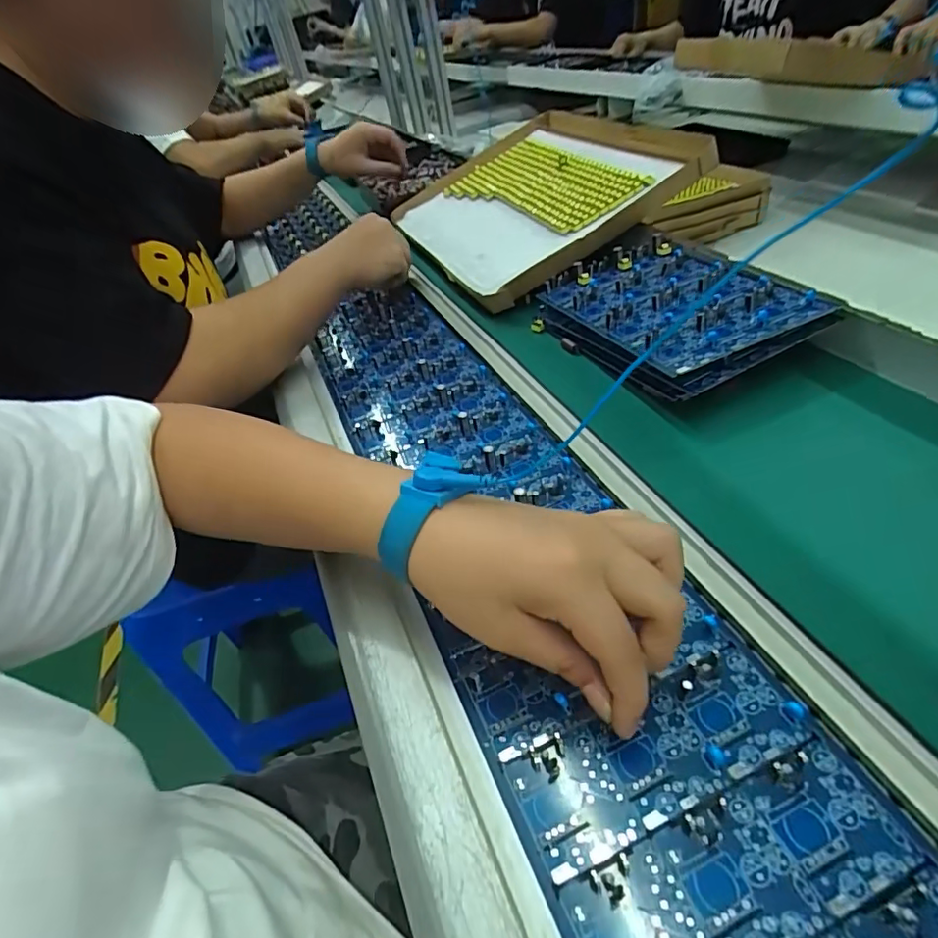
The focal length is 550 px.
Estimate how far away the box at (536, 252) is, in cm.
66.8
